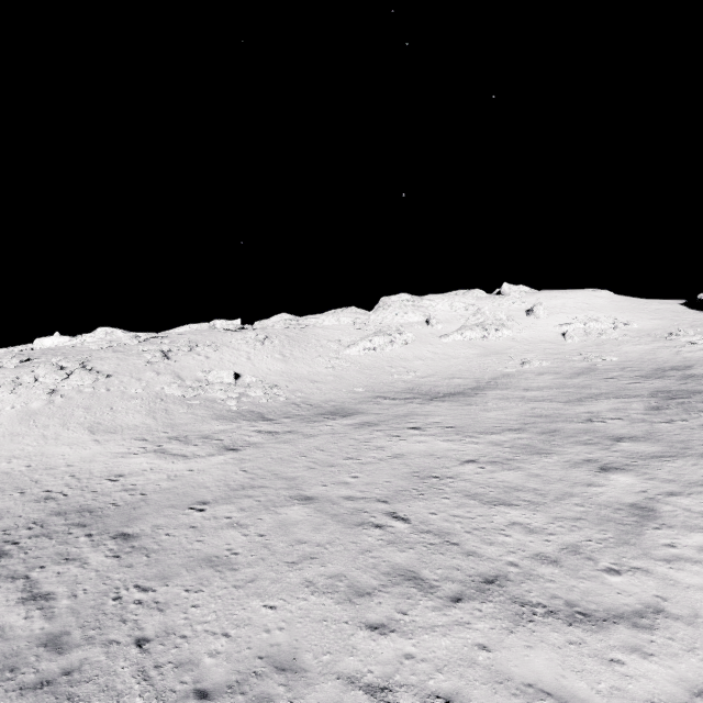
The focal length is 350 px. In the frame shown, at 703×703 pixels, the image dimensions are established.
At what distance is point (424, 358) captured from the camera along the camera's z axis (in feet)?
156

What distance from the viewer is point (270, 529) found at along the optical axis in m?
12.7

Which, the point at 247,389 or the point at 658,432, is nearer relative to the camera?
the point at 658,432

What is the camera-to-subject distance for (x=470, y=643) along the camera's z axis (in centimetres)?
830

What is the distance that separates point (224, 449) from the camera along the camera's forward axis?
2102 centimetres

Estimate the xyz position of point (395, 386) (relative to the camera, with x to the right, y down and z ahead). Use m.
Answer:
(4.78, 3.72, 37.75)

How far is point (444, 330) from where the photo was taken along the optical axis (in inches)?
2290

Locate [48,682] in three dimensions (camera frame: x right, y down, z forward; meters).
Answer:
(-6.39, 6.99, 7.42)

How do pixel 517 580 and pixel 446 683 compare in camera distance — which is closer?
pixel 446 683

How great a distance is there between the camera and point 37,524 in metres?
13.7

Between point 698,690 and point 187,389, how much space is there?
3260cm

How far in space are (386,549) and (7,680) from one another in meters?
9.39

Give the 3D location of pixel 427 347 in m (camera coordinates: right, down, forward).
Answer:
(11.14, -0.56, 51.31)

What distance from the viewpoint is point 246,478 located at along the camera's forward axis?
55.3 feet

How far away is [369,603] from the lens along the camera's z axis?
9.44 m

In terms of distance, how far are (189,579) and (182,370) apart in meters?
28.9

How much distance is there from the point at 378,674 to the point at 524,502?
8.99 meters

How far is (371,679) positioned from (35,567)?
433 inches

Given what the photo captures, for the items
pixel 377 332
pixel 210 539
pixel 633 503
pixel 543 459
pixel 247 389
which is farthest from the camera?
pixel 377 332

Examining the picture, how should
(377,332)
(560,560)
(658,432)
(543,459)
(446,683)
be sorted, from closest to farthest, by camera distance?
(446,683)
(560,560)
(543,459)
(658,432)
(377,332)

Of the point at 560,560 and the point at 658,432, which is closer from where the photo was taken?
the point at 560,560

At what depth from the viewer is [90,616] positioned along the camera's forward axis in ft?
29.9

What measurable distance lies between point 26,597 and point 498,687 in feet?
40.9
